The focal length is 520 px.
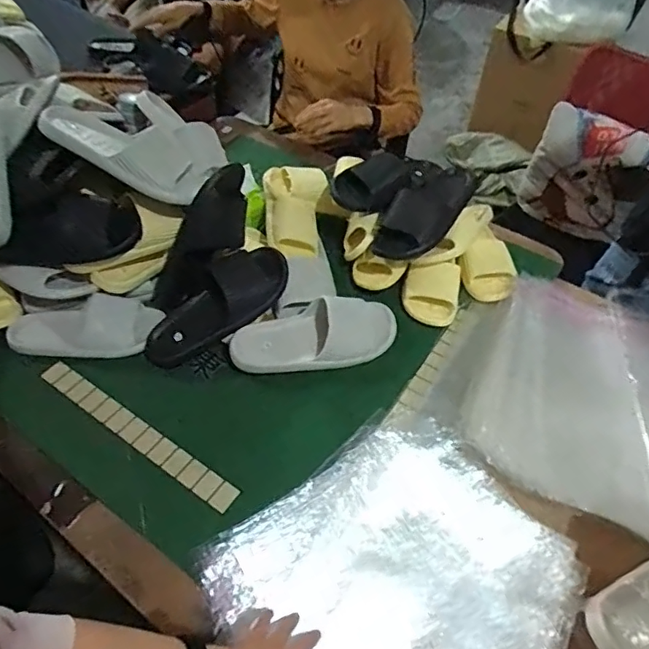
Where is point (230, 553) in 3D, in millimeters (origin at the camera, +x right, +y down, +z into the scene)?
(-119, 292, 669)

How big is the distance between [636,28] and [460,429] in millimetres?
2062

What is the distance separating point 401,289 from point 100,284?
0.520 meters

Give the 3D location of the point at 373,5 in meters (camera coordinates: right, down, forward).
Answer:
(0.115, -0.745, 1.226)

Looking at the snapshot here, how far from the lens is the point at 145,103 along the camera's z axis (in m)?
0.977

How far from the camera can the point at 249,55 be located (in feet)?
5.631

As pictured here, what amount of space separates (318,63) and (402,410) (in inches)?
37.35

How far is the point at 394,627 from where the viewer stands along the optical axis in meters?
0.631

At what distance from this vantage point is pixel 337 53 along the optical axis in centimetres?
128.3

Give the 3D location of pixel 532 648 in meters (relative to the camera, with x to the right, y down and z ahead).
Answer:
(0.245, 0.382, 0.618)

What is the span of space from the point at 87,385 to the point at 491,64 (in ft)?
6.410

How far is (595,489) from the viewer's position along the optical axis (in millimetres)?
751

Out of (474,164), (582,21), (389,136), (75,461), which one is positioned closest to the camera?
(75,461)

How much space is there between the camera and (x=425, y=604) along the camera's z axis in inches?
25.52

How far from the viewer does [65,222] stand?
89.9cm

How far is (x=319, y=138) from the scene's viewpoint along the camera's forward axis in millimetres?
1288

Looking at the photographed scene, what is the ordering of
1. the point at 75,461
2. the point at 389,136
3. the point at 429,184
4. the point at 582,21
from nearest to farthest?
the point at 75,461, the point at 429,184, the point at 389,136, the point at 582,21

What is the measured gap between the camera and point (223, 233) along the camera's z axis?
902 millimetres

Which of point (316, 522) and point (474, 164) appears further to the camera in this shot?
point (474, 164)

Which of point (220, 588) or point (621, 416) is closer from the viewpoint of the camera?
point (220, 588)

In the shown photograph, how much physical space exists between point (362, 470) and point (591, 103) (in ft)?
4.047

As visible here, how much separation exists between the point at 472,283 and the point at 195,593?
0.679 m
